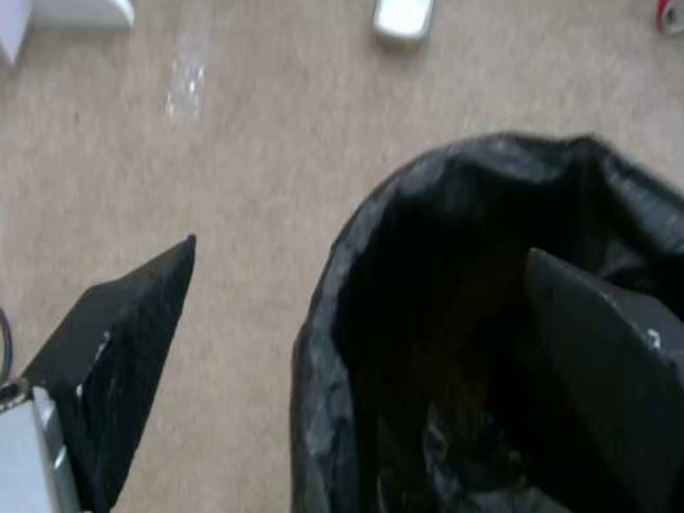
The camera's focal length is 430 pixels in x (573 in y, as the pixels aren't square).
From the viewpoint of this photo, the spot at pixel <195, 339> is 0.467 m away.
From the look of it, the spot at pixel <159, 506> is 0.398 m from the camera.
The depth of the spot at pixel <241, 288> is 0.501 m.
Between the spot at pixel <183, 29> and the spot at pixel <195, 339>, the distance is 0.400 m.
